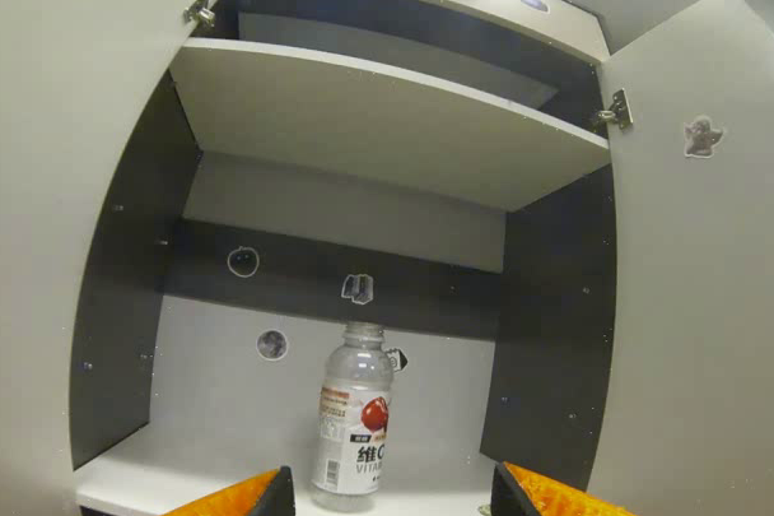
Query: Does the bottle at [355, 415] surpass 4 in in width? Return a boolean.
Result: false
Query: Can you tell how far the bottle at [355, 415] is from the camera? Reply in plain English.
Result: Looking through the camera, the bottle at [355, 415] is about 32.3 cm away.
